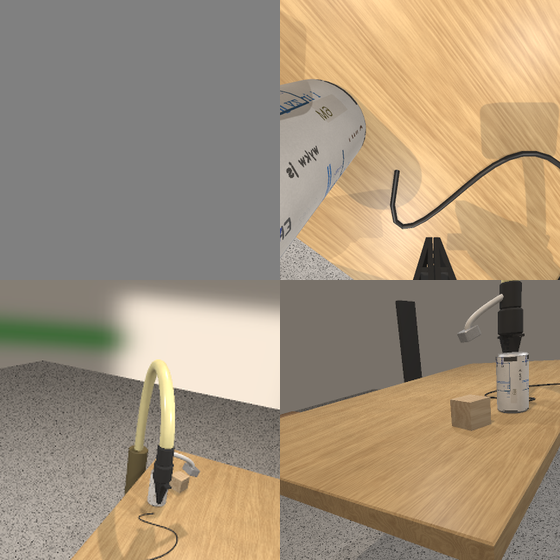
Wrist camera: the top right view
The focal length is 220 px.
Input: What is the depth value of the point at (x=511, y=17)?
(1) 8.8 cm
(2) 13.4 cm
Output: (2)
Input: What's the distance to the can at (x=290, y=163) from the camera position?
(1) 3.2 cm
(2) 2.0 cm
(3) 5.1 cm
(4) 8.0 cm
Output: (4)
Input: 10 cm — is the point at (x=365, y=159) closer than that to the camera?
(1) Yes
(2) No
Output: (2)
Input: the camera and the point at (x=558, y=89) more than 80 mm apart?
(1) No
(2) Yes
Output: (2)
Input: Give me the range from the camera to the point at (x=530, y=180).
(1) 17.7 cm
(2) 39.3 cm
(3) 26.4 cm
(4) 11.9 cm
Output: (1)
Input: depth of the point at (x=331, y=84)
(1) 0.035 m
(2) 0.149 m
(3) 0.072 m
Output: (2)
